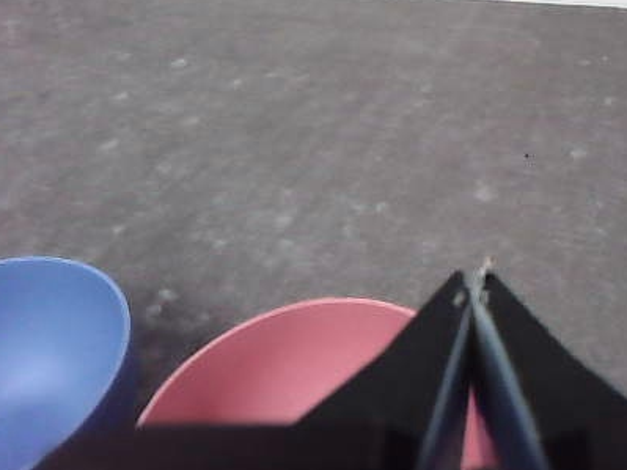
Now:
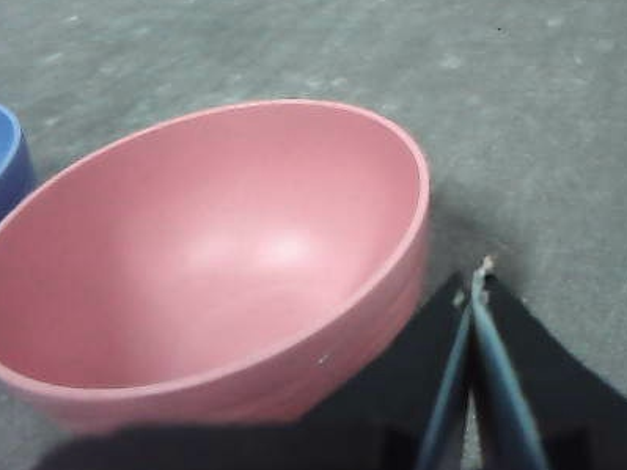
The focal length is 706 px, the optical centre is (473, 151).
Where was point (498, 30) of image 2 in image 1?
[527, 158]
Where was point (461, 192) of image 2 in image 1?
hidden
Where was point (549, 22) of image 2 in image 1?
[573, 153]
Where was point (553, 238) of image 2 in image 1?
hidden
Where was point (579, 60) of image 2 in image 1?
[600, 204]
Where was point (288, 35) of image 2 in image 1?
[331, 141]
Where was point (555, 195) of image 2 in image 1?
hidden
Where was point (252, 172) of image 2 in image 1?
[327, 352]
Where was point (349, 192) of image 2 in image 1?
hidden
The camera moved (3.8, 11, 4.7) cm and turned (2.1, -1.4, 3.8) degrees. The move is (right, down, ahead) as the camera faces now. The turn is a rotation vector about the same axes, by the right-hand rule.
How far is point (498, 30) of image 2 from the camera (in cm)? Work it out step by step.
Same point in image 1: (527, 158)
Lens distortion: small
With the camera's turn undone = (527, 158) rotated by (-2.1, 1.4, -3.8) degrees = (546, 180)
Parallax in y = 180 - 30 = 150 px
Pixels from centre = 180 - 151 = 29 px
Depth = (focal length * move down - pixels from centre * move ahead) / parallax = (706 * 11 - 29 * 4.7) / 150 = (7766 - 136.3) / 150 = 7629.7 / 150 = 50.9 cm
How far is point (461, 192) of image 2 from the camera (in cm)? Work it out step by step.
Same point in image 1: hidden, so can't triangulate
Estimated depth: about 35.4 cm
